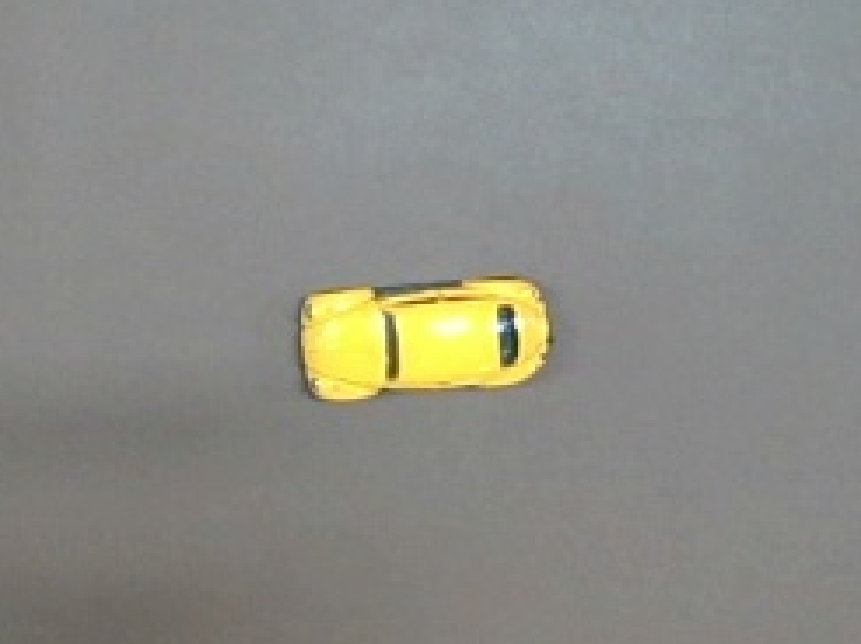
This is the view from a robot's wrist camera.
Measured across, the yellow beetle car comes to 45mm.
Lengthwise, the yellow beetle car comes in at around 107mm.
